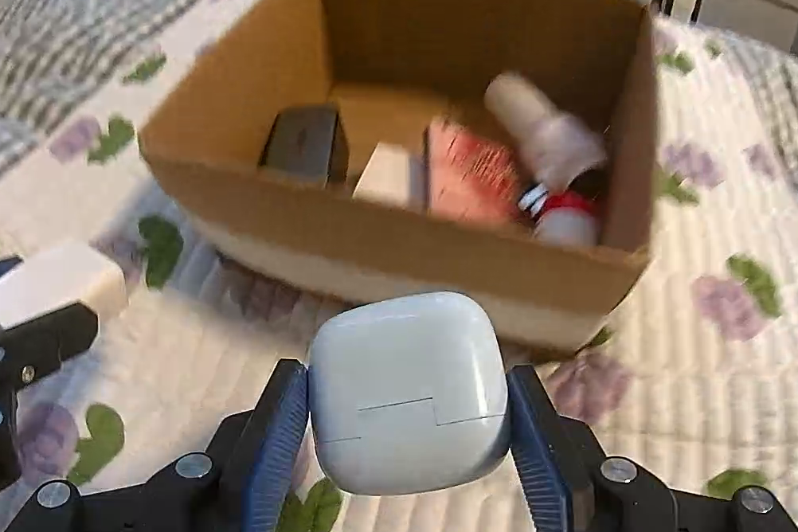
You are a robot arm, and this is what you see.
If the charger swapped spots with whatever lies at the centre of the frame, would the charger head left or right?
Right.

To keep the charger in the shot while discarding one half, left or right, which half goes?
Right.

